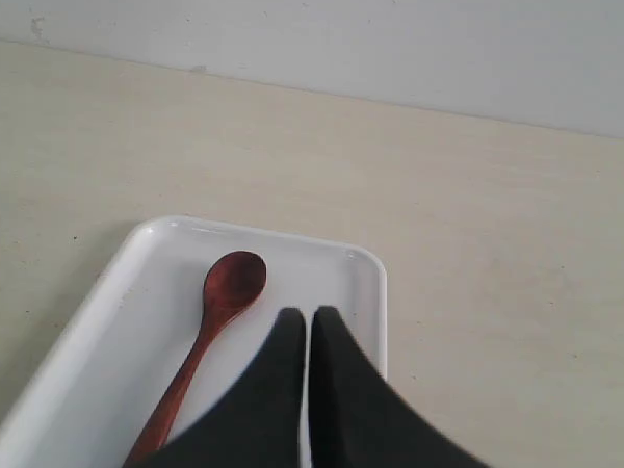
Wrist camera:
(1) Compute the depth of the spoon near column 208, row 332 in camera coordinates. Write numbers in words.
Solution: Fourteen inches.
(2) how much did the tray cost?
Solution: can't tell from the photo
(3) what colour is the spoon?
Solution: The spoon is reddish brown.
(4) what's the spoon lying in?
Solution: in the white tray
